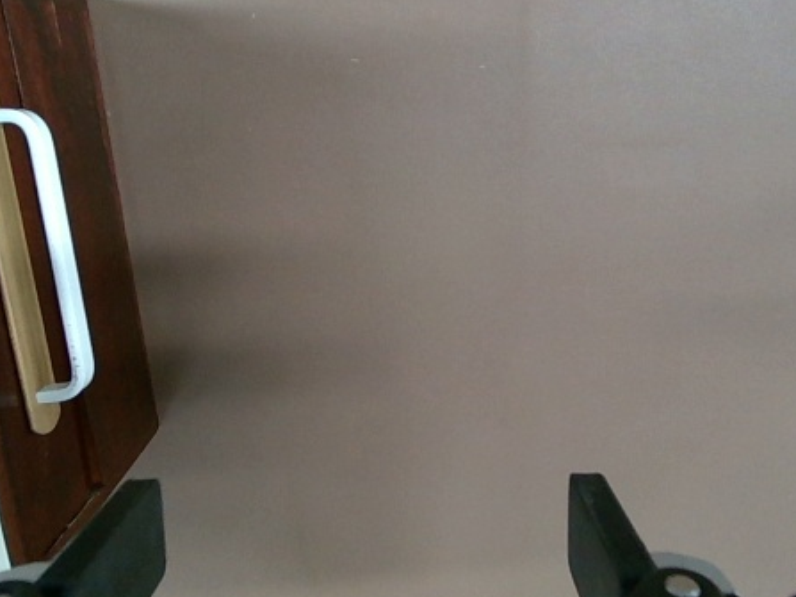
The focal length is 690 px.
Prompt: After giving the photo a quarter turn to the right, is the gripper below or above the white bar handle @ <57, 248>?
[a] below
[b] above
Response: a

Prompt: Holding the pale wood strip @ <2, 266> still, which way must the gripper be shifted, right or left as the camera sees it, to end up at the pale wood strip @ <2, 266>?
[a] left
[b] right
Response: a

